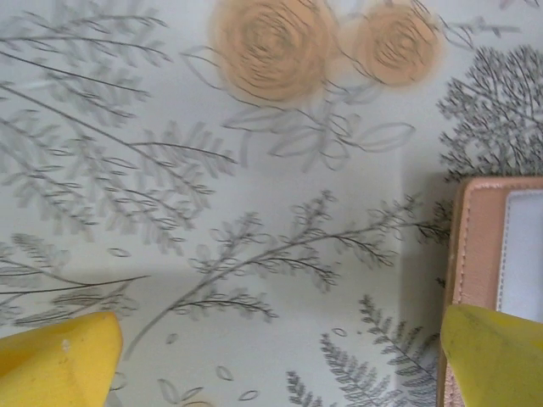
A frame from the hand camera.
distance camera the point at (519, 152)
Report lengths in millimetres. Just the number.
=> 119
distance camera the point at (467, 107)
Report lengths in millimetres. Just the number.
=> 115
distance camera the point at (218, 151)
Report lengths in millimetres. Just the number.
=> 107
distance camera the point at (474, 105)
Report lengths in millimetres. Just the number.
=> 115
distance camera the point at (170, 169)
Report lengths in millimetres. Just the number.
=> 106
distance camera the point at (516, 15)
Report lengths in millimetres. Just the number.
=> 114
